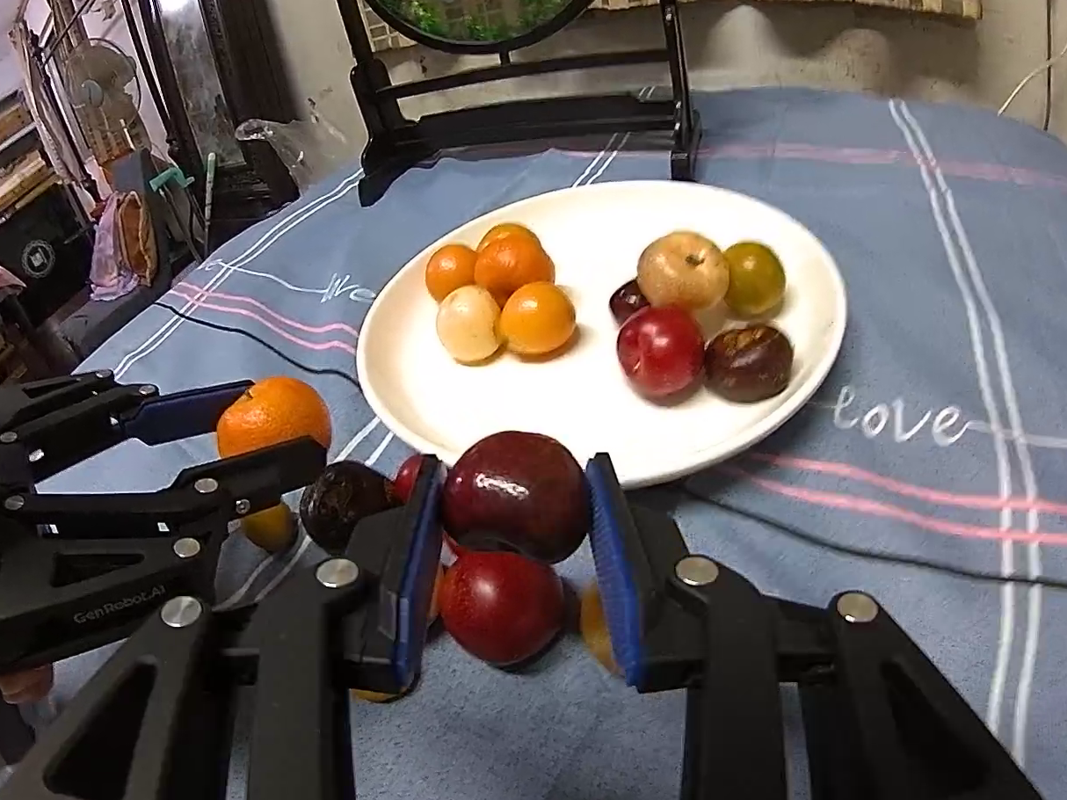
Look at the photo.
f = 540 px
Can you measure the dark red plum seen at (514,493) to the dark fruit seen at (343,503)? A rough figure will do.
approx 6 in
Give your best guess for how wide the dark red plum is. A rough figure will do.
1 in, roughly.
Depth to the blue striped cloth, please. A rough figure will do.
I'd estimate 8 in.
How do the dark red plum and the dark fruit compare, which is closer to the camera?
Going with the dark red plum.
